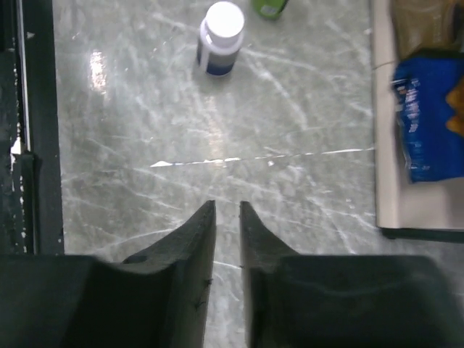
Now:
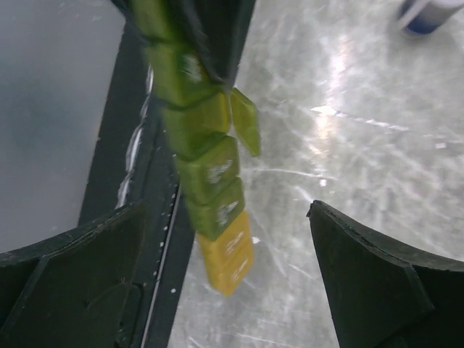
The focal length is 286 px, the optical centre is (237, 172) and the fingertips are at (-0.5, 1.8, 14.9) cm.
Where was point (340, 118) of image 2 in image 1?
[178, 167]
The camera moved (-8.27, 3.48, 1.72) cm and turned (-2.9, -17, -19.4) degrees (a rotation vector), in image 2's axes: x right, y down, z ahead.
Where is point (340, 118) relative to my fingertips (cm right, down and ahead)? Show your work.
Same point in image 1: (178, 167)
Lens distortion: small
With the camera's turn undone = (178, 167) rotated by (2.9, 17, 19.4) degrees = (270, 148)
Disparity in x = 270 - 340 = -70 px
Pixels from centre = 270 - 237 = 33 px
Depth = (focal length × move right - pixels from centre × move ahead) / disparity = (286 × (-8.27) - 33 × 1.72) / (-70) = (-2365.22 - 56.76) / (-70) = -2421.98 / (-70) = 34.6 cm
Right of the camera = (x - centre x) × depth / focal length = (340 - 237) × 34.6 / 286 = 12.5 cm
Down from the camera = (y - centre y) × depth / focal length = (118 - 172) × 34.6 / 286 = -6.5 cm
Offset = (right, down, depth) - fingertips = (12.5, -6.5, 34.6) - (-0.5, 1.8, 14.9) = (13.0, -8.3, 19.7) cm
Would closing now pinch that exact spot? no
